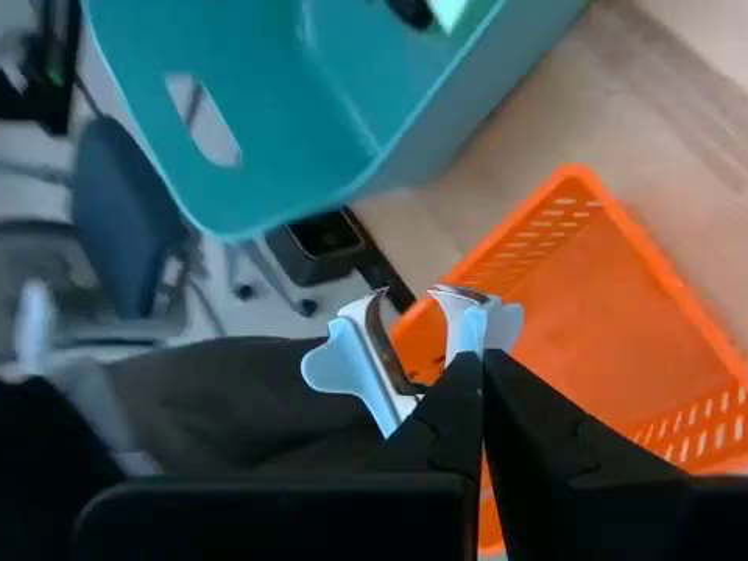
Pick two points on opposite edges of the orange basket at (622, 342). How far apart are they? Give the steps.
True span ≈ 11.5 cm
Edges: (508, 218), (745, 466)
Span in the image = √((745 - 508)² + (466 - 218)²) = 343 px
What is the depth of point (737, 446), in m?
0.16
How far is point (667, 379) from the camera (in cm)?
22.3
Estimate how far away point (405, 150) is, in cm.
21.1
